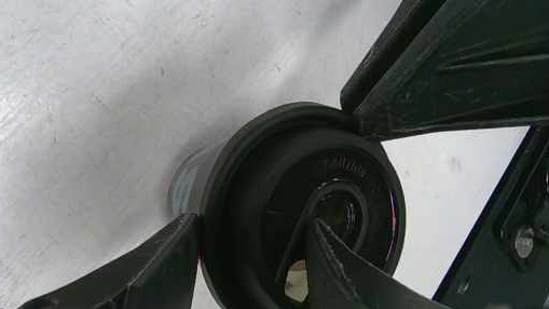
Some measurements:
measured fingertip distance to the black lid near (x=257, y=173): 22 millimetres.
